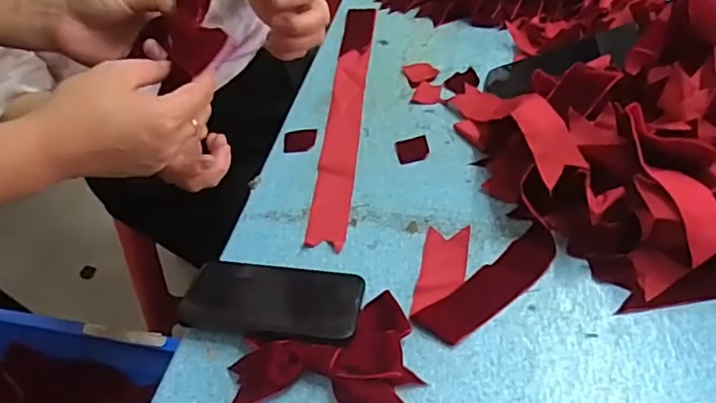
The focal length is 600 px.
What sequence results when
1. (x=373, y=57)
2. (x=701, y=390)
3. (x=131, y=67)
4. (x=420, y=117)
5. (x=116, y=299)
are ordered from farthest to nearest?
(x=116, y=299) > (x=373, y=57) > (x=420, y=117) > (x=701, y=390) > (x=131, y=67)

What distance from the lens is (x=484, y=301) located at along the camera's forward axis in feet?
1.67

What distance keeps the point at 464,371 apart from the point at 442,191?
0.19 meters

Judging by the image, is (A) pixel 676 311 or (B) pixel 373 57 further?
(B) pixel 373 57

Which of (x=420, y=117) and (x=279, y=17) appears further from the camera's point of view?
(x=420, y=117)

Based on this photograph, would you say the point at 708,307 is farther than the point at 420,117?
No

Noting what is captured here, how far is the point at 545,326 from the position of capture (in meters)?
0.49

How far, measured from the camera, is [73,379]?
68.2 centimetres

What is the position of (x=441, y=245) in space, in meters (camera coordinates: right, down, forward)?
(0.075, 0.039, 0.547)

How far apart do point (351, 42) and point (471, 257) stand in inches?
13.85

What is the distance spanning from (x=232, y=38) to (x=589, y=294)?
0.52 metres

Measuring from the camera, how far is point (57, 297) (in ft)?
4.21

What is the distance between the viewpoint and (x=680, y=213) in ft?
1.55

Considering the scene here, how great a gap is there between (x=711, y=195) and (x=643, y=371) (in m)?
0.15

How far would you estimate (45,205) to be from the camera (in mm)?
1475

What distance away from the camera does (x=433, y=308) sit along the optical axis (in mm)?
502

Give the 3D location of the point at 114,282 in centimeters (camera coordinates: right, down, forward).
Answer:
(-57.1, 19.1, 141.2)

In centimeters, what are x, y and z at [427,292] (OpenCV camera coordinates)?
(5.9, 7.8, 51.6)

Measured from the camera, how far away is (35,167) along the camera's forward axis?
14.63 inches

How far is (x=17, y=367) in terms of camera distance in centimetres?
69.9

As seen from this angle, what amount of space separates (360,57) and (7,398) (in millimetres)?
568

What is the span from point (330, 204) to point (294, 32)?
0.17 m

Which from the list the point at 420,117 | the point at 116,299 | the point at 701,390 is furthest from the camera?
the point at 116,299
